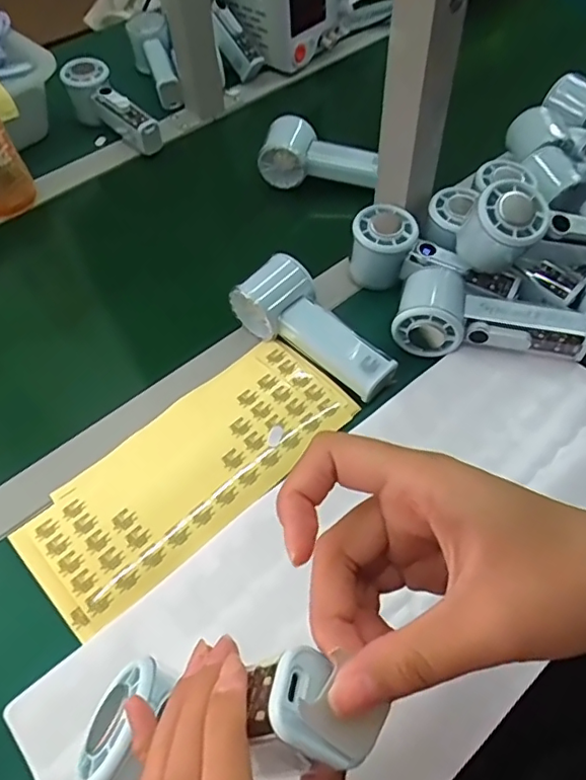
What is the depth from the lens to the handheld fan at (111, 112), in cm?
69.8
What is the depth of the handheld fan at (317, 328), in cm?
48.8
